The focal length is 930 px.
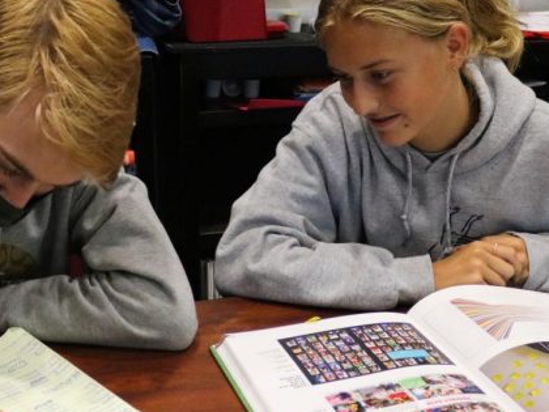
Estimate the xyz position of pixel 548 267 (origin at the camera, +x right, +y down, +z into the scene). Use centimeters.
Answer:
(37, 9, 131)

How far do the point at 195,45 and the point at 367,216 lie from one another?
3.08 feet

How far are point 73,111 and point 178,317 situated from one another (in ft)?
0.94

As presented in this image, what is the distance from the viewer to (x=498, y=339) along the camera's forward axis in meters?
1.07

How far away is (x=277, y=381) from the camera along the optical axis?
0.99m

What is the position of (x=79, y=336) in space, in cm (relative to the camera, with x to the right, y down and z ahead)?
(-23, 15, 108)

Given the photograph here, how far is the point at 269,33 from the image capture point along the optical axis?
2.45 meters

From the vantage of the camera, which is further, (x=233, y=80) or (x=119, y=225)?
(x=233, y=80)

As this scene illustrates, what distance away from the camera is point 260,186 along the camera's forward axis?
1.39 metres

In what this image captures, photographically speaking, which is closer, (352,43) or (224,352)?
(224,352)

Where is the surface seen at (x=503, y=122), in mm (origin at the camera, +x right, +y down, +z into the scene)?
(337, -123, 1413)

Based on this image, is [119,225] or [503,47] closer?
[119,225]

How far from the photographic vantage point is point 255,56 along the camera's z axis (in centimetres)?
226

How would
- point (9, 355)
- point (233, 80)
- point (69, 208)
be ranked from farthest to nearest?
point (233, 80) → point (69, 208) → point (9, 355)

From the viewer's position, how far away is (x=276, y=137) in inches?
108

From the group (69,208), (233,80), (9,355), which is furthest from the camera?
(233,80)

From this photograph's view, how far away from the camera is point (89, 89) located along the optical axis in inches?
37.6

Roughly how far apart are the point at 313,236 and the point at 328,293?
0.20 meters

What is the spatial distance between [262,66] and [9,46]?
1348mm

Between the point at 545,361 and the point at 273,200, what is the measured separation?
48 centimetres

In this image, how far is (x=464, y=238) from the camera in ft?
4.78

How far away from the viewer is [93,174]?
39.3 inches

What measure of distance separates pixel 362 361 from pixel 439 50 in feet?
1.64
